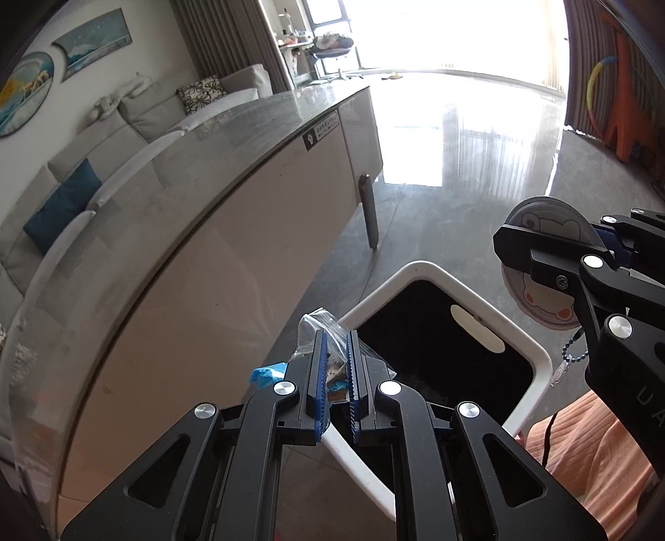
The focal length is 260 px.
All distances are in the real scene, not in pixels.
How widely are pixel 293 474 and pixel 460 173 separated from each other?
107.9 cm

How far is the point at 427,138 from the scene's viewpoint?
1088 mm

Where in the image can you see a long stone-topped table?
(232, 167)

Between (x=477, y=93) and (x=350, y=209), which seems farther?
(x=477, y=93)

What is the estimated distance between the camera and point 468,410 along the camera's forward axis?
0.207 feet

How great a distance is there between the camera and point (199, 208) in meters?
0.23

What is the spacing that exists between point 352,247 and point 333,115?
1.299ft

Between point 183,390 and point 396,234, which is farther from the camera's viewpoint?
point 396,234

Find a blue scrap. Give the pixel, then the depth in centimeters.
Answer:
(266, 373), 10.2 centimeters

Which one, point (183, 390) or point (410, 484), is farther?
point (183, 390)

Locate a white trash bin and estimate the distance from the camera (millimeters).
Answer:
(419, 269), 270 millimeters

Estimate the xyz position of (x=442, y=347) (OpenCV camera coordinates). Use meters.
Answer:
(0.155, 0.097, 0.333)

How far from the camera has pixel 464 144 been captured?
1.00 meters

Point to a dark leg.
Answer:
(369, 212)

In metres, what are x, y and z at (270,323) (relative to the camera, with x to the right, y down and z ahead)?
(-0.093, 0.066, 0.370)

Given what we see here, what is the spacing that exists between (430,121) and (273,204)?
4.686 feet

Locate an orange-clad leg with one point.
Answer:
(589,450)

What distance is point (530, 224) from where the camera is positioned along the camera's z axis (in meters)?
0.07

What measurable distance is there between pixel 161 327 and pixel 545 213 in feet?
0.95

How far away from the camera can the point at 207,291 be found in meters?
0.25

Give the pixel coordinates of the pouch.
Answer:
[535,291]

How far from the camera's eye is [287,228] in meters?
0.35

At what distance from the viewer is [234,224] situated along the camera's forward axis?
26.6 cm
